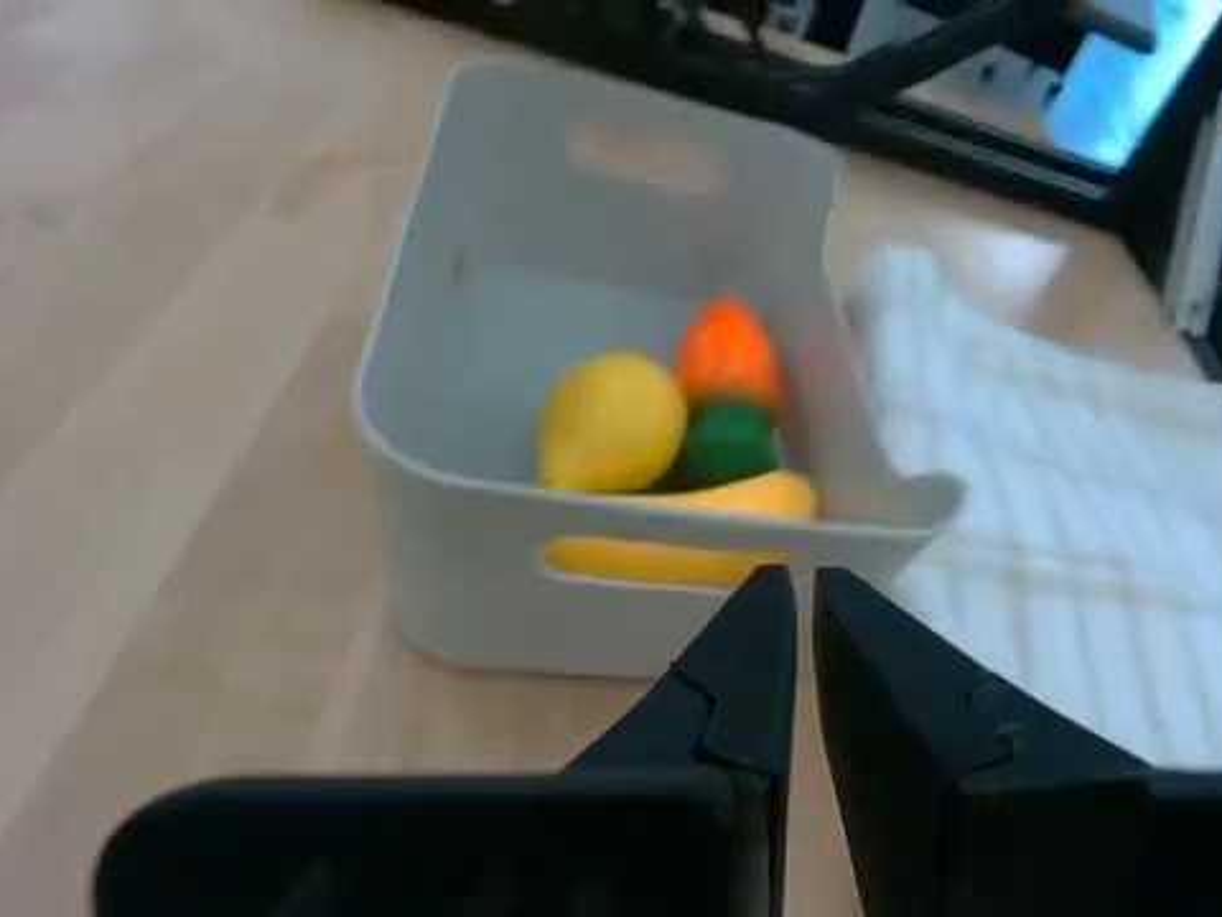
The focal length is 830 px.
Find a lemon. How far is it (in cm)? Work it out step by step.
Location: (617, 406)
Endpoints: (543, 421), (686, 421)
Size in the image = 686 - 543 = 143 px
Actual size ~ 4.3 cm
Distance from the camera = focal length * actual size / size in the image = 830 * 4.3 / 143 = 25.0 cm
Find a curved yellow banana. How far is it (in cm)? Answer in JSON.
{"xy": [775, 495], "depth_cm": 23.9}
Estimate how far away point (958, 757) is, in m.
0.061
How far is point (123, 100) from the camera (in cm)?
33.6
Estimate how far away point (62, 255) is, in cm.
27.1
